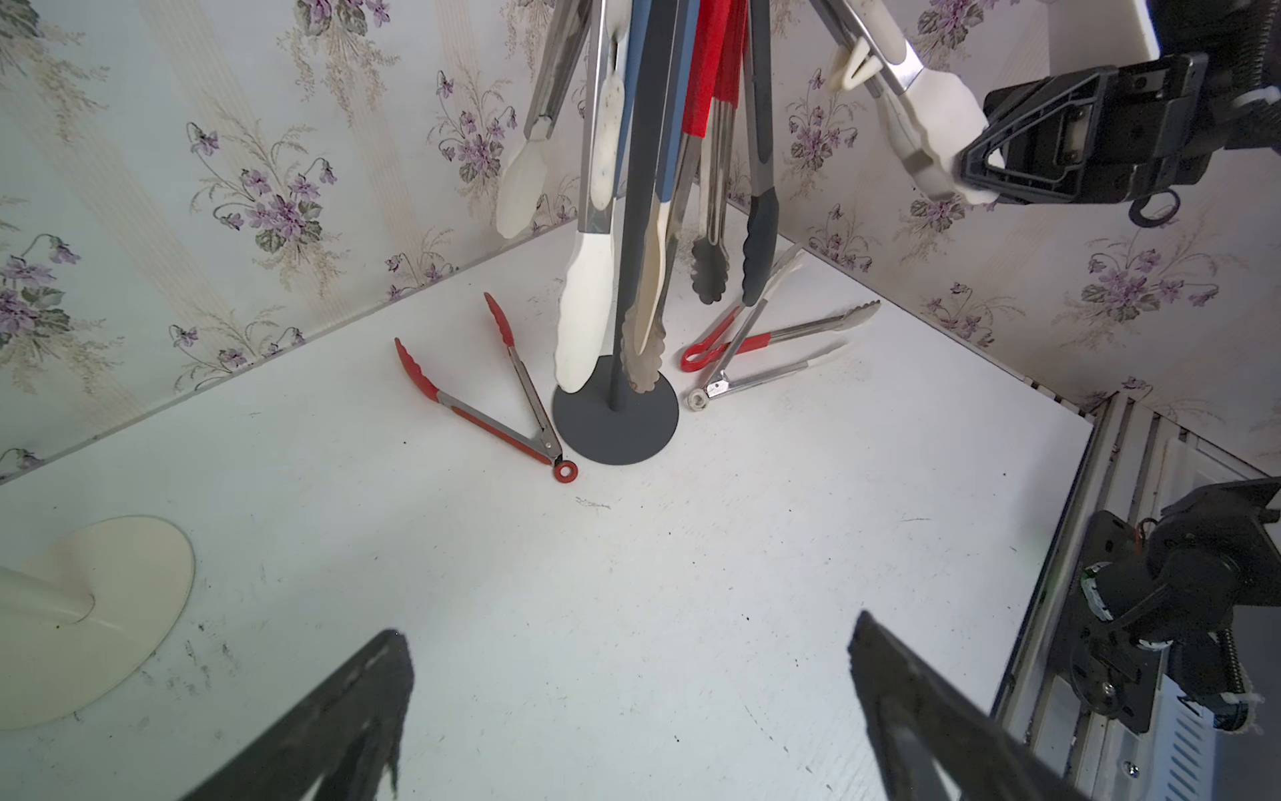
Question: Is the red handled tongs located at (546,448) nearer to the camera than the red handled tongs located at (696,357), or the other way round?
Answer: The red handled tongs located at (546,448).

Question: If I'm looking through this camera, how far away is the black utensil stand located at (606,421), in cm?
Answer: 48.4 cm.

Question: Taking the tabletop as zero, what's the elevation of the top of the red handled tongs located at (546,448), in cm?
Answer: 1.7 cm.

